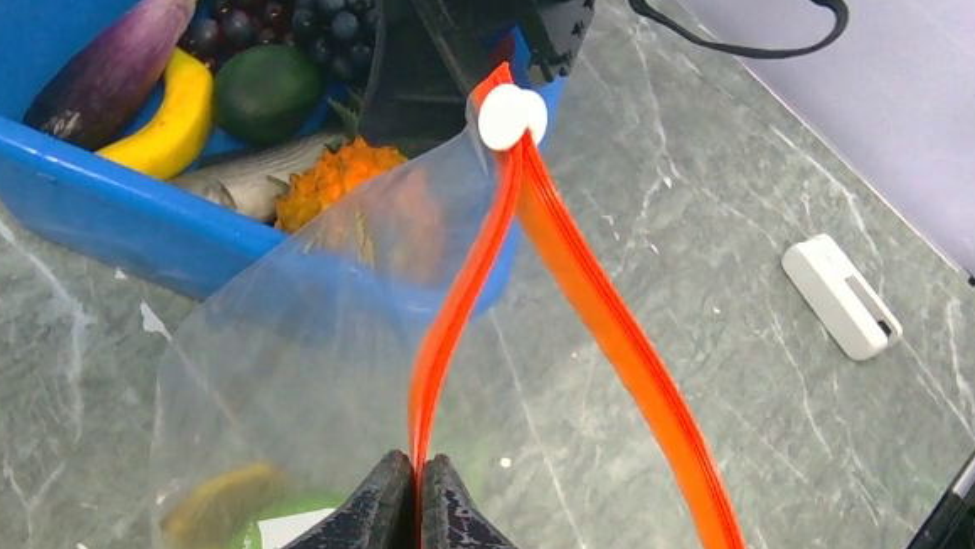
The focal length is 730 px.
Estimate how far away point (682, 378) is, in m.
0.516
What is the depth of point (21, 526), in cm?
36.3
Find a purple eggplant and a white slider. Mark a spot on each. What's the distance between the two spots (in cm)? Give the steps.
Purple eggplant: pixel (83, 108), depth ≈ 41.8 cm
White slider: pixel (861, 325), depth ≈ 55.3 cm
Gap in the image plane ≈ 54.1 cm
Depth gap = 55.3 - 41.8 = 13.5 cm
Total distance = sqrt(gap in the image plane^2 + depth gap^2) = sqrt(54.1^2 + 13.5^2) = 55.8 cm
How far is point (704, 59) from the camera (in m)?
0.688
